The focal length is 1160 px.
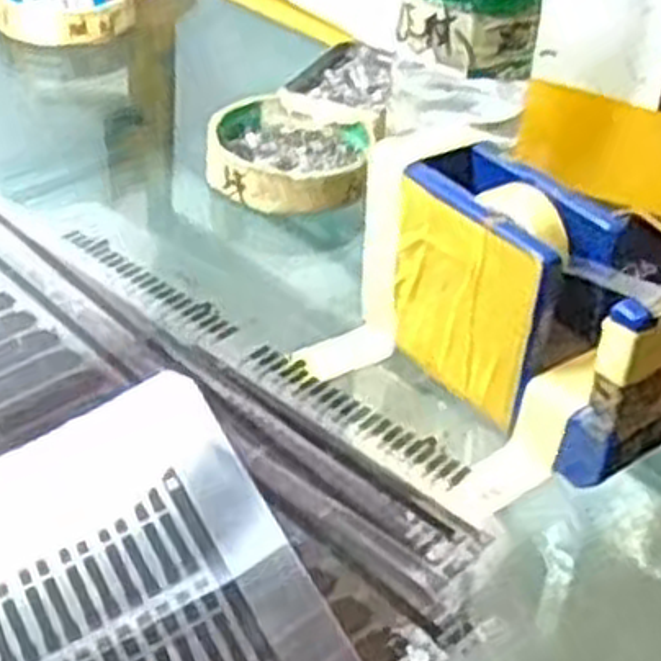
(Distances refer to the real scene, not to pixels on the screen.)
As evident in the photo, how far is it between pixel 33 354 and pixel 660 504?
0.372 m

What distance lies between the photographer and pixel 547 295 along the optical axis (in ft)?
1.299

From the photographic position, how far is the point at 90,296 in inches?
19.11

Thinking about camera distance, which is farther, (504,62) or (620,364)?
(504,62)

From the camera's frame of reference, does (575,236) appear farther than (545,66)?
No

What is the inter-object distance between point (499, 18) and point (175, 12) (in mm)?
441

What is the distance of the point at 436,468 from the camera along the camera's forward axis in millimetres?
418

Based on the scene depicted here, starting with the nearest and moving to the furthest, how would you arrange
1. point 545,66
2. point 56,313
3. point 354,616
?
point 354,616
point 56,313
point 545,66

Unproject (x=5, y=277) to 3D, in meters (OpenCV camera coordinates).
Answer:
(-0.136, -0.023, 0.494)

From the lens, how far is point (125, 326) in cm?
47.2

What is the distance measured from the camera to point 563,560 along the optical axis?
431 millimetres

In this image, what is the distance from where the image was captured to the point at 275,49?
87.4 centimetres

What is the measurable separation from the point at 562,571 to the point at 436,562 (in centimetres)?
7.6

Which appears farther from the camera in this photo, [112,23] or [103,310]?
[112,23]

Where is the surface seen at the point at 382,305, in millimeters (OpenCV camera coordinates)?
(21, -10, 465)

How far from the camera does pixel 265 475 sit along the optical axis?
1.346 ft

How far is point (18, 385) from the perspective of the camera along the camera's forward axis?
0.439 m

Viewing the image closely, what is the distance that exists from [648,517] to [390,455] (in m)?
0.291

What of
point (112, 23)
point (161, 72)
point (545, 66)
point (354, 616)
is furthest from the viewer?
point (161, 72)

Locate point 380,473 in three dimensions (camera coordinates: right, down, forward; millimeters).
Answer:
(18, 51, 414)

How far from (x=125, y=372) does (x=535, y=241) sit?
0.167 metres

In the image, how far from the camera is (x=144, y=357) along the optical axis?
45.8cm

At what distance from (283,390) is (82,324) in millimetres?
89
